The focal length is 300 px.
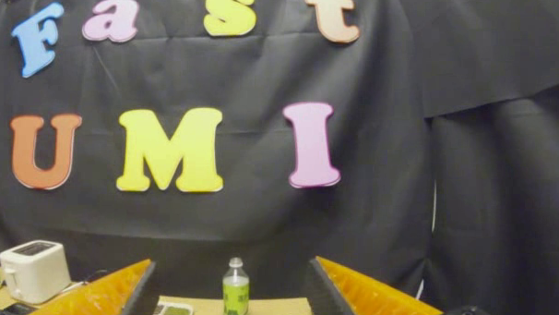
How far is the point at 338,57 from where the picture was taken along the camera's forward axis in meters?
1.022

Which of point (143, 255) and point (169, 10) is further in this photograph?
point (169, 10)

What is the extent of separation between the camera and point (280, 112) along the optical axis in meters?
0.980

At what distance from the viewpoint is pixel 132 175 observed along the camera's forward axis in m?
0.892

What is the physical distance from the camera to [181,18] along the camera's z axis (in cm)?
97.8

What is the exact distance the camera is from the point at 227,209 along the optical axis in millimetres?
914

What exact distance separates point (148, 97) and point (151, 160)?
0.819 ft

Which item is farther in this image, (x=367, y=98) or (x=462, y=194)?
(x=367, y=98)

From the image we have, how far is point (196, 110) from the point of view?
0.951 meters

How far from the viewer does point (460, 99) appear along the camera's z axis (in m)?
0.818

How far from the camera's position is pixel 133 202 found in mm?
877

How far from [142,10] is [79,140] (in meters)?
0.639

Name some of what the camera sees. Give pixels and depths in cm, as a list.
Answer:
- green bottle (235, 292): 61.1 cm
- white toaster (34, 270): 51.0 cm

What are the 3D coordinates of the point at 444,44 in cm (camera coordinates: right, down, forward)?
(60.0, -43.2, 86.3)

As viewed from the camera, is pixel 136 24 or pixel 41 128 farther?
pixel 136 24

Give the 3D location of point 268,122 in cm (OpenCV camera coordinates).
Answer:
(-3.3, -13.0, 97.1)

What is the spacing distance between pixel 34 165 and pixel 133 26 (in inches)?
27.93

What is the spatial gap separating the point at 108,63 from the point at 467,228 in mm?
1382
